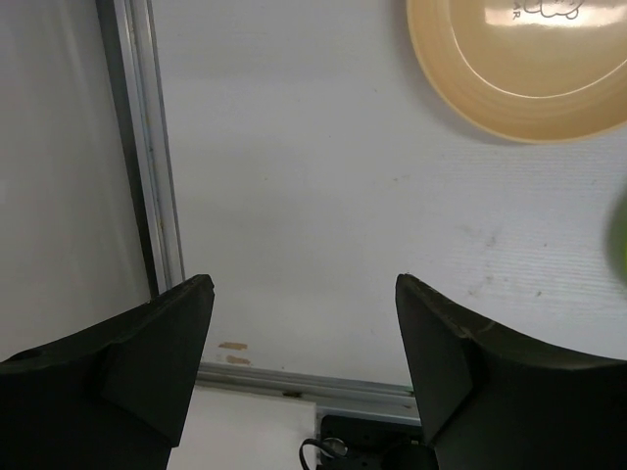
what's the side-to-side gap from the fingers to the metal rail at <147, 147>
Roughly is fine. Use a full sentence. The horizontal offset in the image from the tool tip to the metal rail at <147, 147> is 0.15m left.
I'm aiming for the yellow plate at <519, 69>: left or right from here? Use a full sentence. Relative to my fingers, the yellow plate at <519, 69> is on my right.
Along the direction of approach, how far does the metal rail at <147, 147> lie ahead of the tips? Roughly is fine. Use a full sentence. Measured along the approach axis, the fingertips are short of the metal rail at <147, 147> by 0.21m.
Tell me the along-axis distance from the gripper's tips to the yellow plate at <519, 69>. Roughly is fine. Use a full sentence. Looking down the gripper's axis, the fingertips are behind the yellow plate at <519, 69> by 0.18m.
